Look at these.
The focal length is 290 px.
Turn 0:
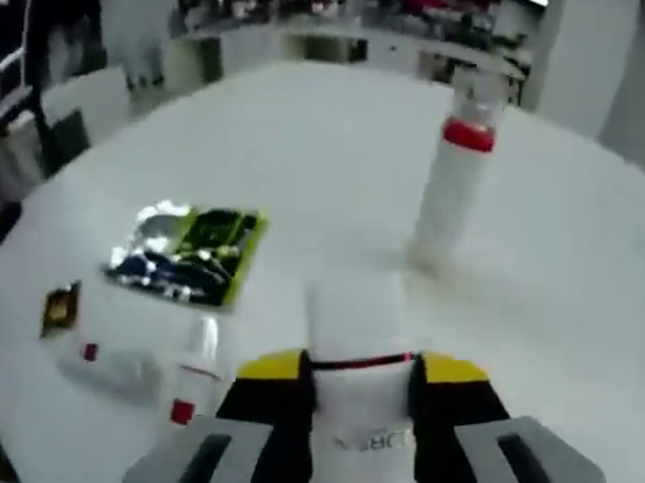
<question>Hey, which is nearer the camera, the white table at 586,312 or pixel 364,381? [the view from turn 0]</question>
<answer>pixel 364,381</answer>
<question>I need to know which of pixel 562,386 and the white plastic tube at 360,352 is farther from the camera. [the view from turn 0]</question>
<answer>pixel 562,386</answer>
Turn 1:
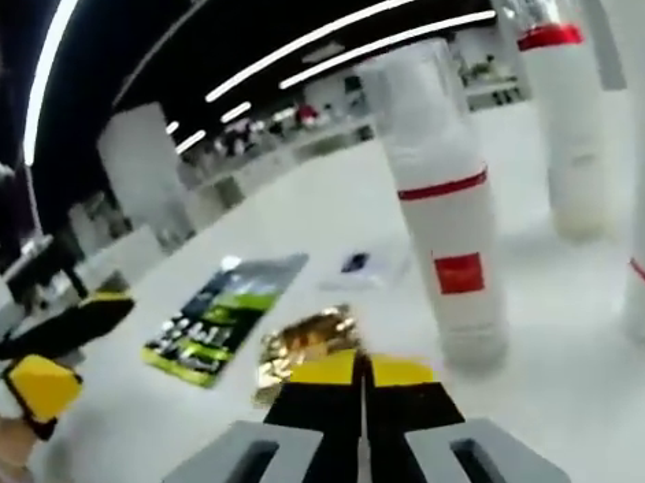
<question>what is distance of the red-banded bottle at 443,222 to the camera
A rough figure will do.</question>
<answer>about 8 cm</answer>
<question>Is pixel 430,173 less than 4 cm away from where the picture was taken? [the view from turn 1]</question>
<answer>no</answer>
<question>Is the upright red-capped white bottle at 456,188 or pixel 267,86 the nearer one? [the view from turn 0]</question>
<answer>the upright red-capped white bottle at 456,188</answer>
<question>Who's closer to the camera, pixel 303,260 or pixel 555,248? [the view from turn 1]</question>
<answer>pixel 555,248</answer>
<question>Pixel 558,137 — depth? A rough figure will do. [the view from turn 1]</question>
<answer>about 11 cm</answer>
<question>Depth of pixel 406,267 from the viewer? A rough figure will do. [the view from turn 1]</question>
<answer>about 20 cm</answer>
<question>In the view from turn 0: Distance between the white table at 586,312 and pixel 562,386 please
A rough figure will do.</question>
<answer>about 10 cm</answer>
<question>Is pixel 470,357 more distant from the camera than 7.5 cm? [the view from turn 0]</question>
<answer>yes</answer>
